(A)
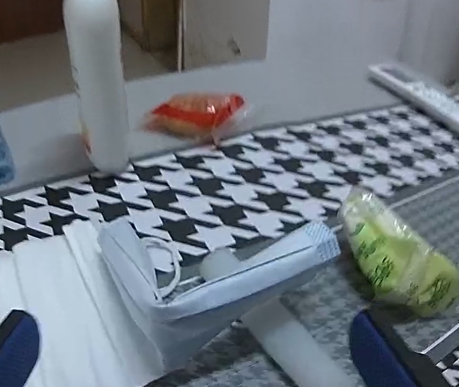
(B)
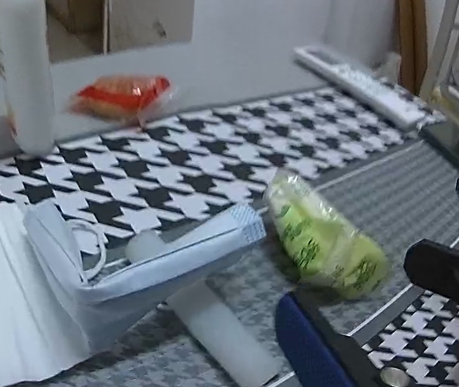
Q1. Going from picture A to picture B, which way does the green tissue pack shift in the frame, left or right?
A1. Left.

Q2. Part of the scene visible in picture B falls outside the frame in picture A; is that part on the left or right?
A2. Right.

